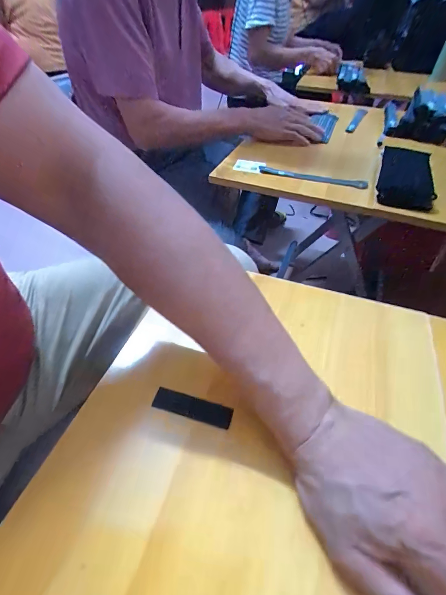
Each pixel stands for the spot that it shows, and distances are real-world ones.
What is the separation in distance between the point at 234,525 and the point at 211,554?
0.022m

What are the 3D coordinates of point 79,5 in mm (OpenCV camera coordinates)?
(-292, -594, 600)

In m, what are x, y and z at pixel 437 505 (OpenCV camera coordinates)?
(0.120, 0.116, 0.165)

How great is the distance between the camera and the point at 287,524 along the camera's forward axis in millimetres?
203

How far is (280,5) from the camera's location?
1.208 metres

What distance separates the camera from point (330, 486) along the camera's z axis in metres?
0.188

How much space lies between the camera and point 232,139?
738 millimetres

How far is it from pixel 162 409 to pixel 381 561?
17.6 cm

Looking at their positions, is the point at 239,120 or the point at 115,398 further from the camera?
the point at 239,120

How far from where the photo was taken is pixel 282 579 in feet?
0.608

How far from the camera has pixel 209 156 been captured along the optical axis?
83.5cm

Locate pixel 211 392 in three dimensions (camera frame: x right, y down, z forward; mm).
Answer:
(-10, 86, 267)

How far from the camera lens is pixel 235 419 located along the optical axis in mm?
251

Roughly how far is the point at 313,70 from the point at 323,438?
1.711m

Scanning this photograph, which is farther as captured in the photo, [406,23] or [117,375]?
[406,23]

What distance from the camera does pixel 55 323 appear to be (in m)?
0.401

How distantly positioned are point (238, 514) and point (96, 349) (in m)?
0.294

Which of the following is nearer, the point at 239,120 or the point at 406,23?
the point at 239,120

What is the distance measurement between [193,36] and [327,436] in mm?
872

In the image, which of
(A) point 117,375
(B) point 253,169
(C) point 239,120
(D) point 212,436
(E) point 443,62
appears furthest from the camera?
(E) point 443,62

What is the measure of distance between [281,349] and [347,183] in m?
0.470

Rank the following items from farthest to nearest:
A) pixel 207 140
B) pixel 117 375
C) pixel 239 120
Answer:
pixel 207 140 → pixel 239 120 → pixel 117 375

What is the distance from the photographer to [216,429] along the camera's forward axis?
246mm
